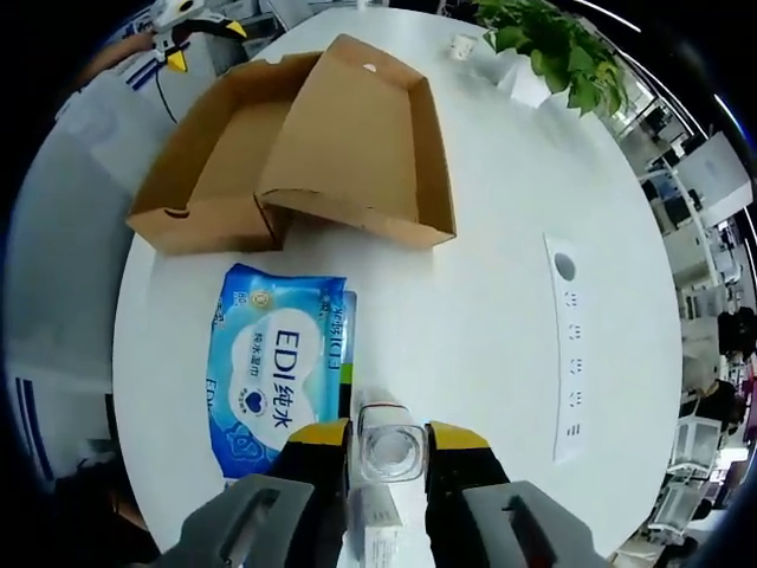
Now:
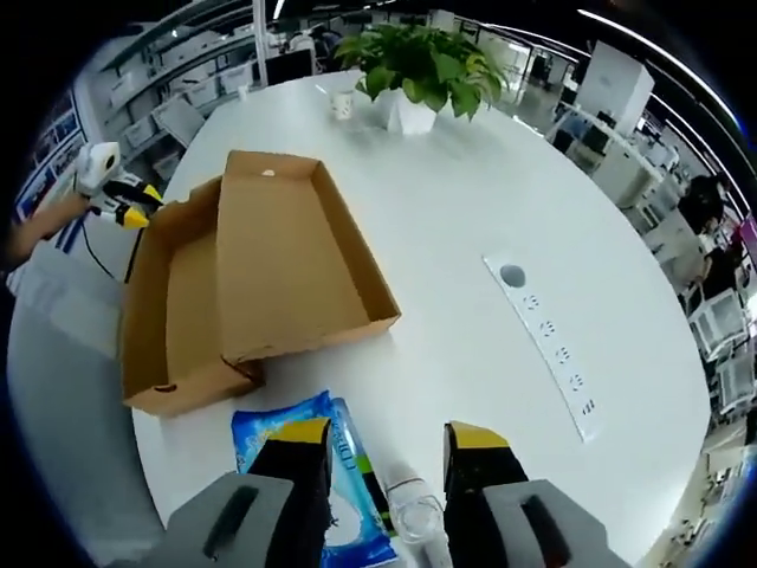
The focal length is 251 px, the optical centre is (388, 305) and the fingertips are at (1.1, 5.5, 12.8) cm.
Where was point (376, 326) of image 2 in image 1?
[426, 232]
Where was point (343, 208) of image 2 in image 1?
[434, 124]
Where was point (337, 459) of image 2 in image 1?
[323, 351]
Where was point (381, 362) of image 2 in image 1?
[412, 276]
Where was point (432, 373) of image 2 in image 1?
[456, 311]
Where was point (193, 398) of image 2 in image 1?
[201, 235]
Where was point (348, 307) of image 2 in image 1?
[402, 200]
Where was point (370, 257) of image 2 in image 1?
[446, 170]
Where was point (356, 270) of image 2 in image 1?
[425, 178]
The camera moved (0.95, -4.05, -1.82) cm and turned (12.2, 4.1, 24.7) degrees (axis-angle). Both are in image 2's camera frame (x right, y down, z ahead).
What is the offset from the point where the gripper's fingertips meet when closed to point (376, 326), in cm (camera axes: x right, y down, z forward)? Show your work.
Match in image 1: (426, 232)
Lens distortion: small
Corrected for the turn = (426, 232) rotated by (-12.2, -4.1, -24.7) degrees = (386, 281)
Parallax in y = 281 - 326 = -45 px
Pixels from centre = 281 - 305 = -24 px
Depth = (focal length * move down - pixels from centre * move ahead) / parallax = (251 * (-4.05) - (-24) * (-1.82)) / (-45) = (-1016.55 - 43.68) / (-45) = -1060.23 / (-45) = 23.6 cm
Right of the camera = (x - centre x) * depth / focal length = (376 - 388) * 23.6 / 251 = -1.1 cm
Down from the camera = (y - centre y) * depth / focal length = (326 - 305) * 23.6 / 251 = 2.0 cm
Offset = (right, down, depth) - fingertips = (-1.1, 2.0, 23.6) - (1.1, 5.5, 12.8) = (-2.2, -3.5, 10.8) cm
Is that point where the fingertips would close? no
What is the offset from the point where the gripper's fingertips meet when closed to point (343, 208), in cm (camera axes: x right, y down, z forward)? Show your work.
Match in image 1: (434, 124)
Lens distortion: too large to triangulate
Estimated depth ~ 29.2 cm
Right of the camera ~ -5.6 cm
Down from the camera ~ -12.0 cm
Offset = (right, down, depth) - fingertips = (-5.6, -12.0, 29.2) - (1.1, 5.5, 12.8) = (-6.7, -17.5, 16.4) cm
Is that point where the fingertips would close? no
